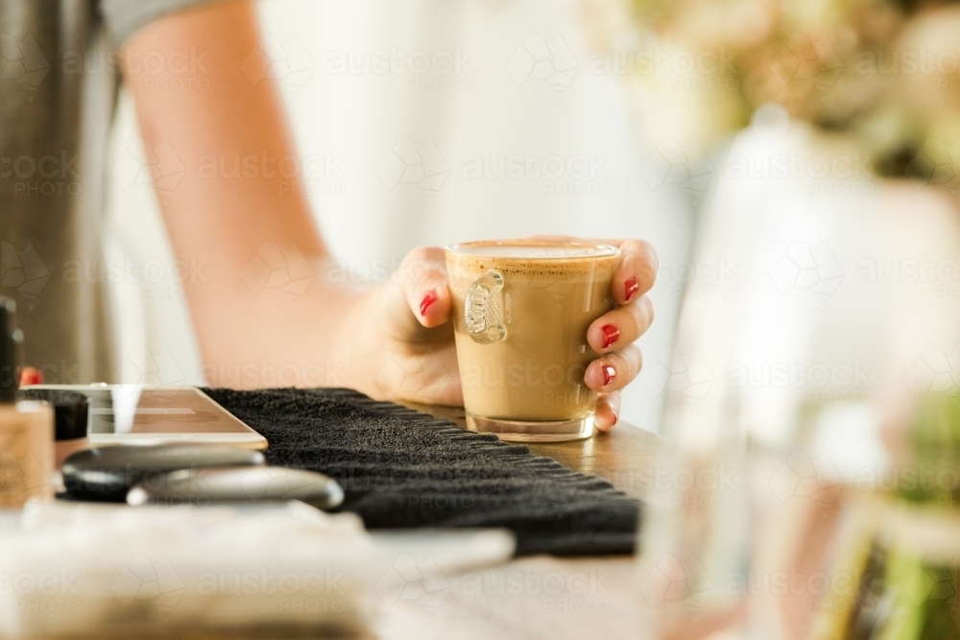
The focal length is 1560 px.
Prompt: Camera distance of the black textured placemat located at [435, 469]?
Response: Approx. 63.3cm

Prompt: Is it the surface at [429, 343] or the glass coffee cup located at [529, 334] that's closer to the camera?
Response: The glass coffee cup located at [529, 334]

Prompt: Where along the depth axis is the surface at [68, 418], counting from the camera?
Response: Approx. 63.9cm

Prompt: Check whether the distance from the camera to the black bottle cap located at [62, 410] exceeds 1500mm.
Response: No

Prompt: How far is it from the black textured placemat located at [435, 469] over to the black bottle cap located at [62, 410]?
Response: Approx. 15.4cm

